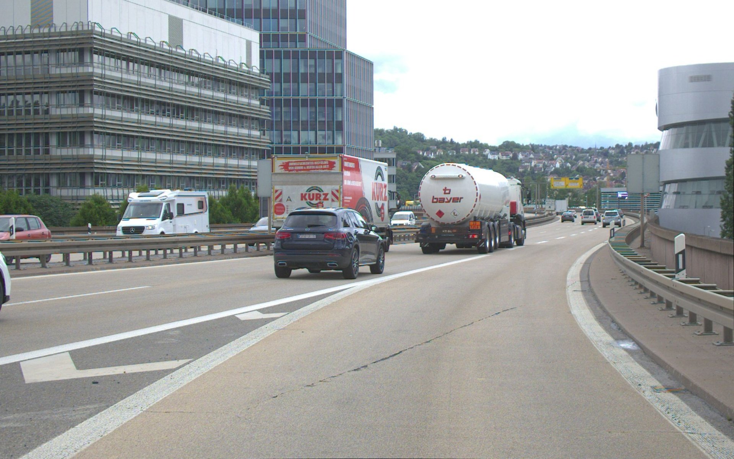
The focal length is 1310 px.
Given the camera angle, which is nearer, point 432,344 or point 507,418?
point 507,418

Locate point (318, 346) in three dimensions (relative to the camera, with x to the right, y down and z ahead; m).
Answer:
(-0.53, 1.40, 15.22)

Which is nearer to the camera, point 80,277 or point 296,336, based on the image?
point 296,336

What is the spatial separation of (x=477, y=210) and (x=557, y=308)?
2620cm

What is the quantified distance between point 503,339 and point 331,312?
14.2 feet

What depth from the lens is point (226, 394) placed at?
36.5 ft

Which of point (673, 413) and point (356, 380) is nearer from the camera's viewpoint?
point (673, 413)

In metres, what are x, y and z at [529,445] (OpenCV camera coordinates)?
(1.14, 1.51, 9.04)

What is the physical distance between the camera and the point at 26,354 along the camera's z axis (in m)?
13.9

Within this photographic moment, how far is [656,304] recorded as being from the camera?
21.0 metres

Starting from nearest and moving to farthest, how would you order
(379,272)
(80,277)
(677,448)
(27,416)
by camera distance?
(677,448), (27,416), (80,277), (379,272)

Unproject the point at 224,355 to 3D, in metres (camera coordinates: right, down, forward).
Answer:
(-1.51, 1.40, 14.11)

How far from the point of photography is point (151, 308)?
20.1 m

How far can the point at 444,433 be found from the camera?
30.7ft

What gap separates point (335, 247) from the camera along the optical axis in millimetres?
28448

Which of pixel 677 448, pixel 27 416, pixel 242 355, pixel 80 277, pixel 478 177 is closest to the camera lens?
pixel 677 448

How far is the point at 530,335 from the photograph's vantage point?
16967 millimetres

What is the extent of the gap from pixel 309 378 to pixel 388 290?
42.7 feet

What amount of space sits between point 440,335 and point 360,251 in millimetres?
12684

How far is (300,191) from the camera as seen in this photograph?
4419cm

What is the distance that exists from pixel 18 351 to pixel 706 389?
726 cm

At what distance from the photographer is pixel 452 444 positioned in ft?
29.4

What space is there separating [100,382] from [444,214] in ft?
120
